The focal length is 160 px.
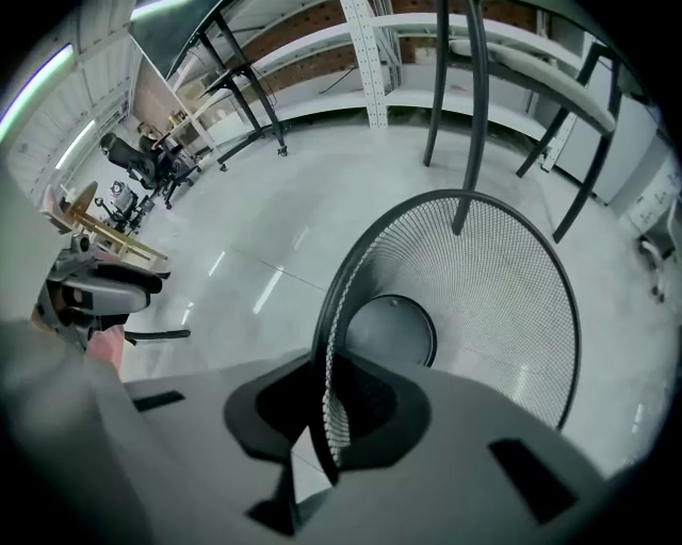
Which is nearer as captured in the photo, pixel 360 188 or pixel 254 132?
pixel 360 188

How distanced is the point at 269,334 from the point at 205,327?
28.9 centimetres

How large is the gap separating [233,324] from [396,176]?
0.74 m

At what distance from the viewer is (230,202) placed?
76.3cm

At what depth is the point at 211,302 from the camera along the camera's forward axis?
0.50 m

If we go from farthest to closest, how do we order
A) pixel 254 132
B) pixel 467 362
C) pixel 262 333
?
pixel 254 132
pixel 262 333
pixel 467 362

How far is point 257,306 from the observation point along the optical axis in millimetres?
439

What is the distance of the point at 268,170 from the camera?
80.1cm

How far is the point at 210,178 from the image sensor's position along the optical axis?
1157mm

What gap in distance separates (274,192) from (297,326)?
60.4 centimetres

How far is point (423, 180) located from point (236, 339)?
2.621 feet

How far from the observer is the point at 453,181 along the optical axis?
1.464 ft

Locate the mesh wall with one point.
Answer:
[481, 286]

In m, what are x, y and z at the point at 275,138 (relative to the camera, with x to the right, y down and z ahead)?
(-0.481, -1.114, 1.071)

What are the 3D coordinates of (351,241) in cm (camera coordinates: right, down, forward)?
(4.9, -8.8, 44.4)

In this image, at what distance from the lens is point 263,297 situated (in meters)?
0.44

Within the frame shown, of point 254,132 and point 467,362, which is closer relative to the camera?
point 467,362

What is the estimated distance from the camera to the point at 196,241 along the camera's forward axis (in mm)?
718
